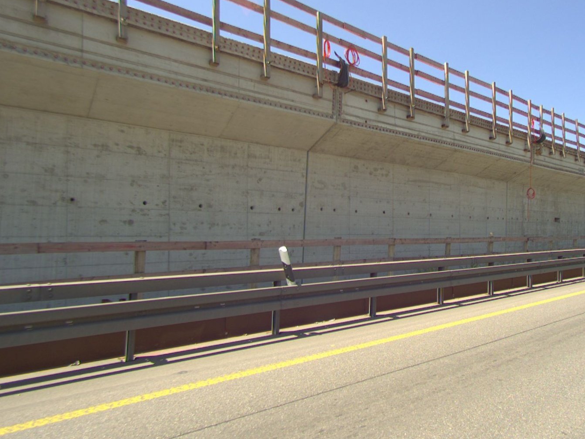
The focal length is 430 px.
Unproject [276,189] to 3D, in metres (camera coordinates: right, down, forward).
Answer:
(-0.35, -0.67, 10.38)

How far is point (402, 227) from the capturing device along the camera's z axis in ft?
42.1

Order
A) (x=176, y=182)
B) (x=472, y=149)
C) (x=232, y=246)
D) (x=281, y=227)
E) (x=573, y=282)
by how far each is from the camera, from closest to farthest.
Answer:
(x=232, y=246) → (x=176, y=182) → (x=281, y=227) → (x=573, y=282) → (x=472, y=149)

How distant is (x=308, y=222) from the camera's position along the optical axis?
35.7 feet

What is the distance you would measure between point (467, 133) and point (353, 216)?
483 cm

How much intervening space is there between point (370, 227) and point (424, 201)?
256 centimetres

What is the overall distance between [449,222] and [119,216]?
406 inches

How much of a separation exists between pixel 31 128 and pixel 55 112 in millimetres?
440

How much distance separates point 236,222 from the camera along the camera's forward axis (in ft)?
32.1

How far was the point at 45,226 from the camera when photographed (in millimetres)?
7782

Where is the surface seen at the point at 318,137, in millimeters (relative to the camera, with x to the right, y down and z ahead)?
(644, -1922, 10535)

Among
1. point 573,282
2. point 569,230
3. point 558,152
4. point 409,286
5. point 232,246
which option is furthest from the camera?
point 569,230

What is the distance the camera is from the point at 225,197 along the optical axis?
380 inches

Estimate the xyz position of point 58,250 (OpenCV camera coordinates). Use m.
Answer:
(-3.31, 0.43, 6.55)

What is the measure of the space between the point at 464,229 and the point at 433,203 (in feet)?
6.28

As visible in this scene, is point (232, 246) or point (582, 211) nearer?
point (232, 246)

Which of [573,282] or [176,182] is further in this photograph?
[573,282]

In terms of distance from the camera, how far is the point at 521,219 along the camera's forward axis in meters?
17.1

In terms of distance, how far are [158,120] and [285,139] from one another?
289 cm

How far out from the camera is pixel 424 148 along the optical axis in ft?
40.4

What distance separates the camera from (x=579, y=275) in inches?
563

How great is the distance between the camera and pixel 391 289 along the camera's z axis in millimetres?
7183
